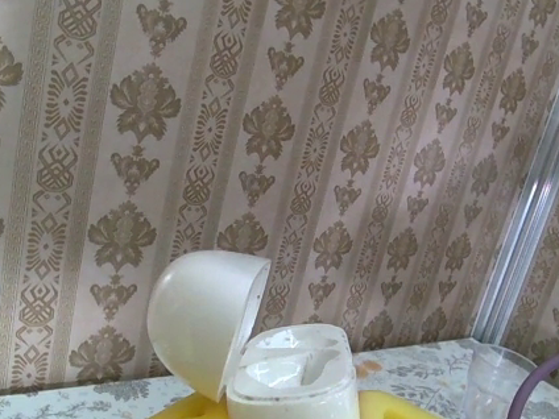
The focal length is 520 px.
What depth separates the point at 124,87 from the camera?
48.2 cm

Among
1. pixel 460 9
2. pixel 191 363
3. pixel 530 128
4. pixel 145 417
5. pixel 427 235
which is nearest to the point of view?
pixel 191 363

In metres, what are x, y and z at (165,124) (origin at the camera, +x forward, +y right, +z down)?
(0.513, -0.112, -0.083)

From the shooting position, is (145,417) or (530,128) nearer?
(145,417)

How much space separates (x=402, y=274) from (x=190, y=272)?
2.426 feet

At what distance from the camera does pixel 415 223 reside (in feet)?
2.514

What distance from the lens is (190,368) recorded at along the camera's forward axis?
0.077 meters

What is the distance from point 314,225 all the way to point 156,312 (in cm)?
58.0

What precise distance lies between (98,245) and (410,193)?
43.9cm

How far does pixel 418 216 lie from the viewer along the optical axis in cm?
76.6

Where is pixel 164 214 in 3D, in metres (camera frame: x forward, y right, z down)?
(0.539, -0.120, 0.005)

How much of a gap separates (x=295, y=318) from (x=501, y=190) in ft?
1.434

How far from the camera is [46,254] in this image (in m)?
0.486

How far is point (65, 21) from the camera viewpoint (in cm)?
43.9

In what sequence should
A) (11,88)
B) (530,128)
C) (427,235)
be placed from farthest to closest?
(530,128) → (427,235) → (11,88)

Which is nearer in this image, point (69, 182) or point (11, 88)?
point (11, 88)

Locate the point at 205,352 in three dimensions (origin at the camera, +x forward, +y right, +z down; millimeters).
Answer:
(76, -11, 21)

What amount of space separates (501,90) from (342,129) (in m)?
0.312

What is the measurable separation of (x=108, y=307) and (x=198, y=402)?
488 mm

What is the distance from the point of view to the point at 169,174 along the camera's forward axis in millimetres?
530

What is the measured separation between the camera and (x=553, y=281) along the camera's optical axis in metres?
0.873

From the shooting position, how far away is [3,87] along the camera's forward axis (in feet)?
1.410
